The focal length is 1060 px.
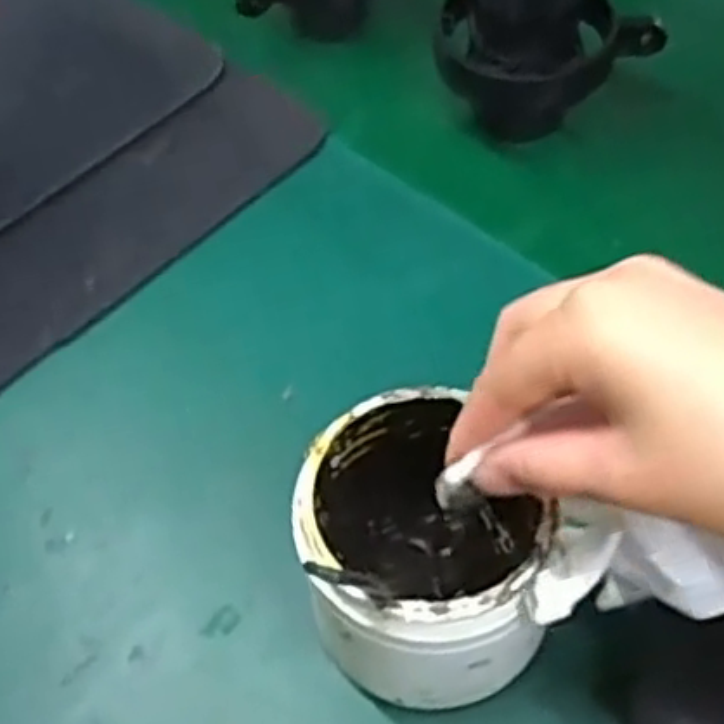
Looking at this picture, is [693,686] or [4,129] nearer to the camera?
[693,686]

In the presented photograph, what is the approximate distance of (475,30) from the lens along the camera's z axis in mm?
572

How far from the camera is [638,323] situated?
0.907 ft

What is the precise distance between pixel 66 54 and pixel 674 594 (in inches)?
19.76

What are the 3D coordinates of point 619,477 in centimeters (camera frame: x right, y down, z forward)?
(6.8, 3.0, 28.6)

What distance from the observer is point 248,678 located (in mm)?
443

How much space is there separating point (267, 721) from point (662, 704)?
0.506 feet

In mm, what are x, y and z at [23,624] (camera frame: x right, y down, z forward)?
(-145, 111, 458)

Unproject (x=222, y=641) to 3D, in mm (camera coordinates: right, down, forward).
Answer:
(-58, 116, 450)

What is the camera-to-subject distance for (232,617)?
0.45m

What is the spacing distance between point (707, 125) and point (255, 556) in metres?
0.37

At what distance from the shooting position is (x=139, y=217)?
0.58 m

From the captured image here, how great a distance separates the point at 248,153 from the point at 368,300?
0.432 feet

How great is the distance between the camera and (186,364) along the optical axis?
51.5 centimetres

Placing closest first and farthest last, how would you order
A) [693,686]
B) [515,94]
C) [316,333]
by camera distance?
[693,686] → [316,333] → [515,94]

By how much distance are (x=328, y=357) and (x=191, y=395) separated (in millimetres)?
68

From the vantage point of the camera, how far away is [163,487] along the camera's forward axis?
0.49 m

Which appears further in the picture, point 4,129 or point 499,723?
point 4,129

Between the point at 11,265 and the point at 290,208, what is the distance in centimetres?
15.7

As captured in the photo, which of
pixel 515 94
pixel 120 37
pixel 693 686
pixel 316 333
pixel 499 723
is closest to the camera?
pixel 693 686

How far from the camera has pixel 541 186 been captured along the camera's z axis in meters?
0.65

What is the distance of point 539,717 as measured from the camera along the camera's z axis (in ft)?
1.35
